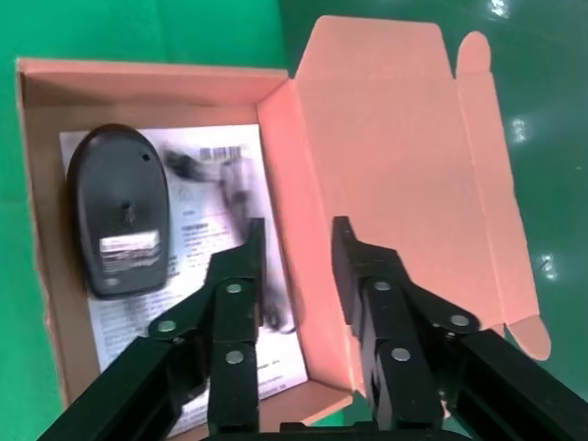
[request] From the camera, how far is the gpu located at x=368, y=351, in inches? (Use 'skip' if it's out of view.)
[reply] skip
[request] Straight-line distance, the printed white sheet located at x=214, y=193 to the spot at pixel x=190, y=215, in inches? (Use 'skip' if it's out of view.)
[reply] Taking depth into account, the printed white sheet located at x=214, y=193 and the spot at pixel x=190, y=215 are 1.0 inches apart.
